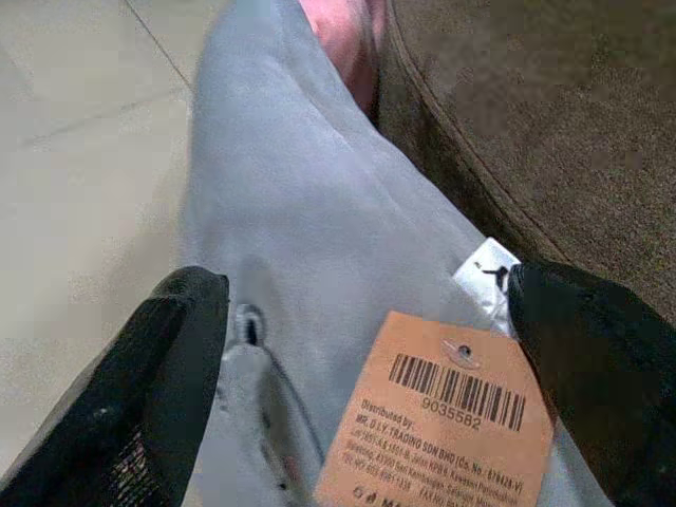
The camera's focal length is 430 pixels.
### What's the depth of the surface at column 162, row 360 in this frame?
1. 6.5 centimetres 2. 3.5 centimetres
1. 6.5 centimetres

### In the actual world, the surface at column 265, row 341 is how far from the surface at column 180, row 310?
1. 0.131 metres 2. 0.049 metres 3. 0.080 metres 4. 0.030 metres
2. 0.049 metres

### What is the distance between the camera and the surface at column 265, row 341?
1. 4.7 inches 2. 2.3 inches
1. 4.7 inches

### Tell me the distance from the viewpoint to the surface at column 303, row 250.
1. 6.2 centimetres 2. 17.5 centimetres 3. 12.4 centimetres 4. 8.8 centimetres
3. 12.4 centimetres

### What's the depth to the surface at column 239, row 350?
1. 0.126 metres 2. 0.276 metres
1. 0.126 metres

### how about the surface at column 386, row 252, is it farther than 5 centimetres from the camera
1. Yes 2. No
1. Yes

